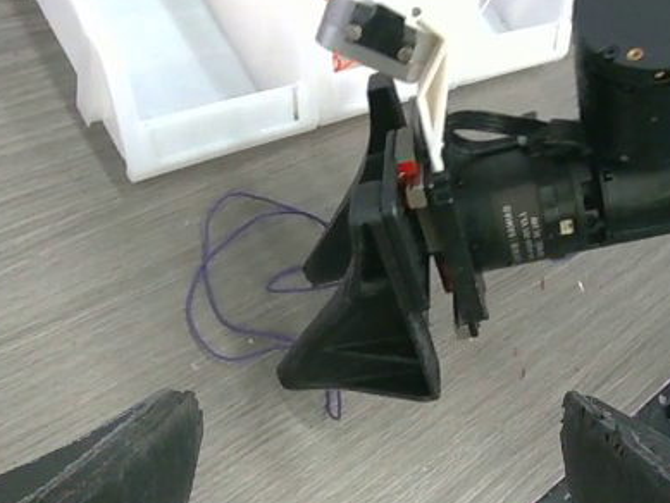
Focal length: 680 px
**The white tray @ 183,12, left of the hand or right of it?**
Left!

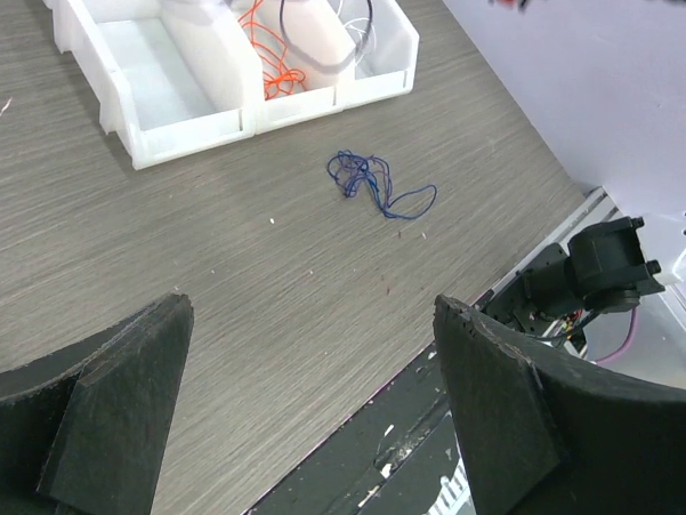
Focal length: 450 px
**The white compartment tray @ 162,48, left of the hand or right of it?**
Left!

